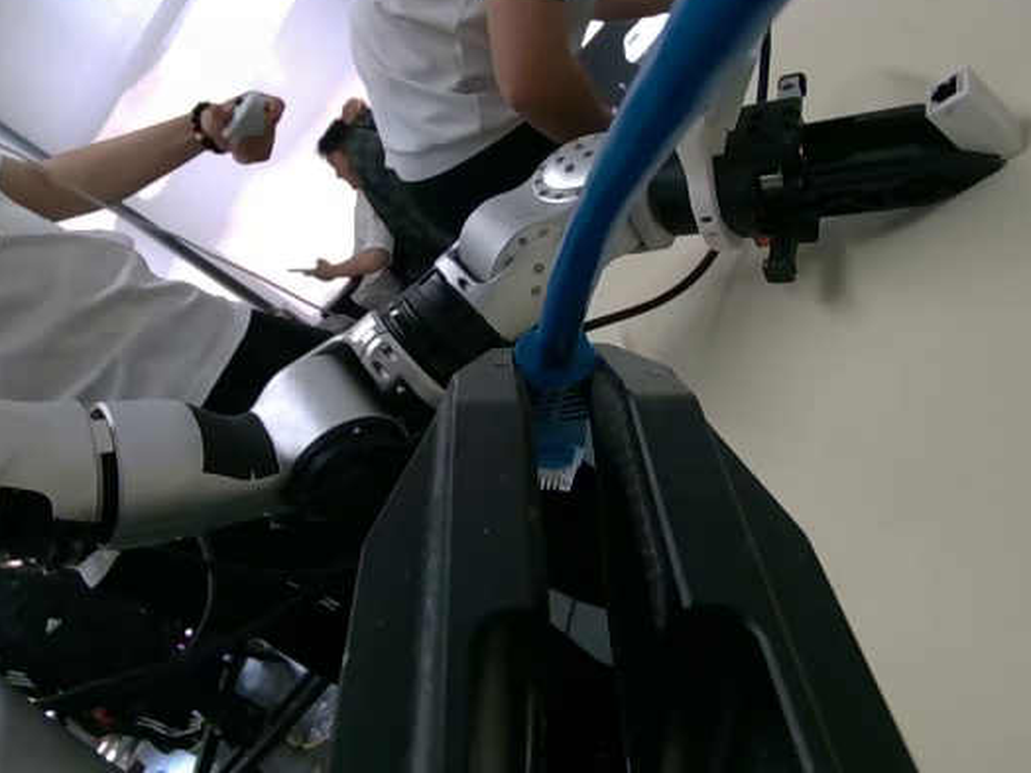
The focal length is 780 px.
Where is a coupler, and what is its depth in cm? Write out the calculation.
Pixel: (976, 117)
Edge pixels: (938, 82), (1012, 156)
Apparent size = √((1012 − 938)² + (156 − 82)²) = 105 px
Physical size ≈ 4.1 cm
Distance from the camera = focal length × physical size / apparent size = 780 × 4.1 / 105 = 30.5 cm
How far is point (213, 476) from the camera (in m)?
0.343
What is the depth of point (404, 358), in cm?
36.8
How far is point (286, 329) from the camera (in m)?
0.900
